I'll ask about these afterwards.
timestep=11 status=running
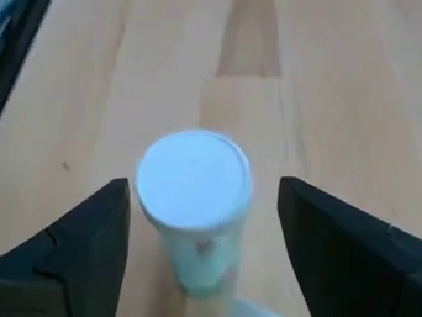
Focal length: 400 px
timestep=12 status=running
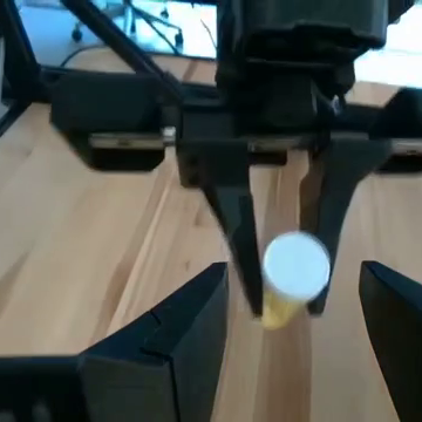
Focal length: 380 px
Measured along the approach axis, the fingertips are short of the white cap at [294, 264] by 4cm.
